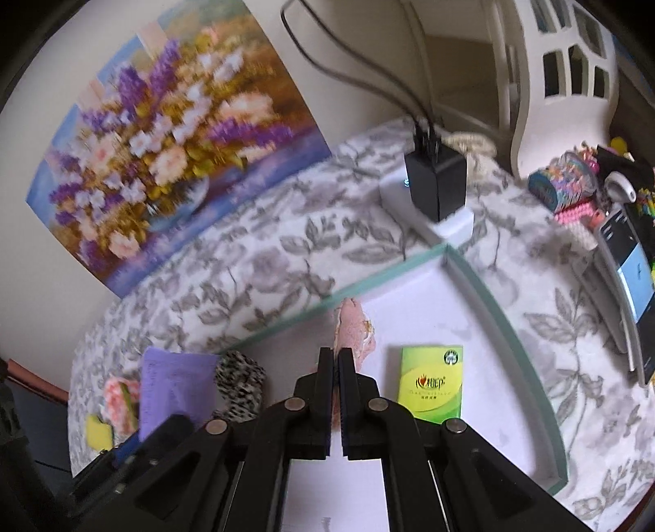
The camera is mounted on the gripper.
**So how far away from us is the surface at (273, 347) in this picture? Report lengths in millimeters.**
247 millimeters.

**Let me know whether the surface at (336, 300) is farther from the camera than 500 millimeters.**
No.

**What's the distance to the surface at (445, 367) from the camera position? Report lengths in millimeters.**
160 millimeters.

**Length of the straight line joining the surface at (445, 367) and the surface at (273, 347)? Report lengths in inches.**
6.5 inches.

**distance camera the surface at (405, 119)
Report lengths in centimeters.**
38.5 centimeters.

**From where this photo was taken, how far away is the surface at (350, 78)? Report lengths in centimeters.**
33.2 centimeters.

